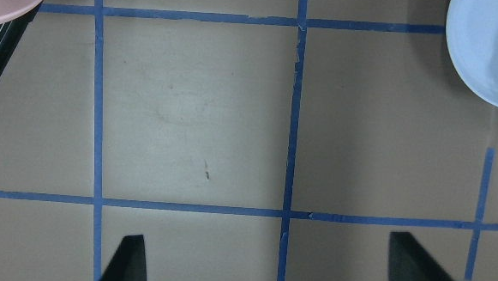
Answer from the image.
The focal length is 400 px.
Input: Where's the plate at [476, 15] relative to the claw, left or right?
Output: My answer: right.
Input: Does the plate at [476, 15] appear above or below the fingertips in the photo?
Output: The plate at [476, 15] appears above the fingertips in the photo.
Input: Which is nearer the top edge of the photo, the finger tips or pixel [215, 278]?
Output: The finger tips are closer to the top edge than pixel [215, 278].
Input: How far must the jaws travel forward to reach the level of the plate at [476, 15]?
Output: The plate at [476, 15]: 12.4 inches.
